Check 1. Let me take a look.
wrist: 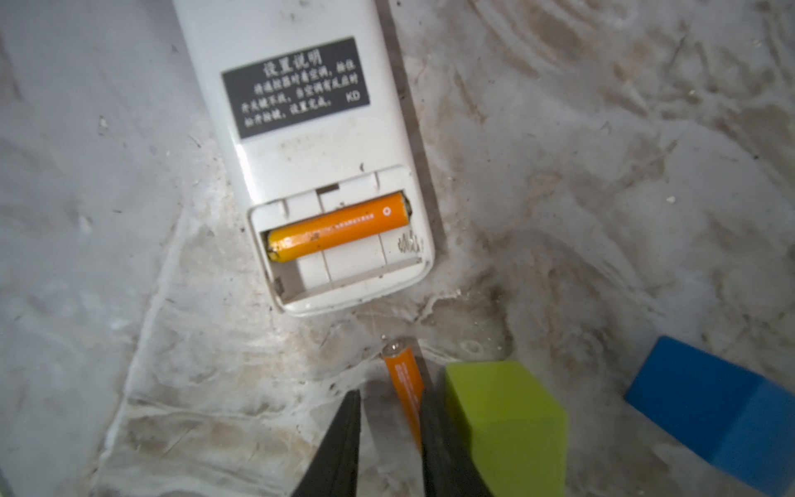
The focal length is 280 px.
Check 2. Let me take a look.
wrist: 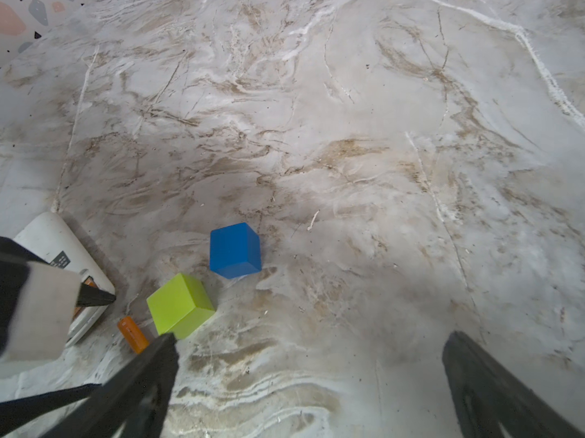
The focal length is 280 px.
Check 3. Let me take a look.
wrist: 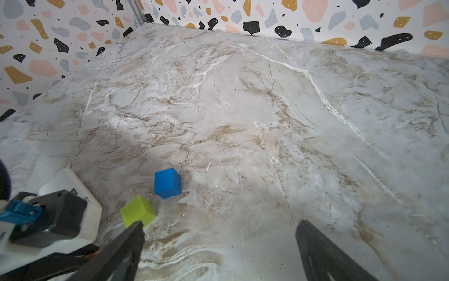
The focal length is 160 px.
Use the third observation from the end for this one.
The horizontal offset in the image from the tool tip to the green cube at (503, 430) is 3.2cm to the right.
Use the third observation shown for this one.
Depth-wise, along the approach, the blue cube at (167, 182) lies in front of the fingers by 11.7cm.
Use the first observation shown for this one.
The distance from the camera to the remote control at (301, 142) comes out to 7.7cm.
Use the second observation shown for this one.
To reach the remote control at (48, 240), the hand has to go left.
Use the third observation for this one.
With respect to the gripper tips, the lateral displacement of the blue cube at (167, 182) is 7.5cm to the left.
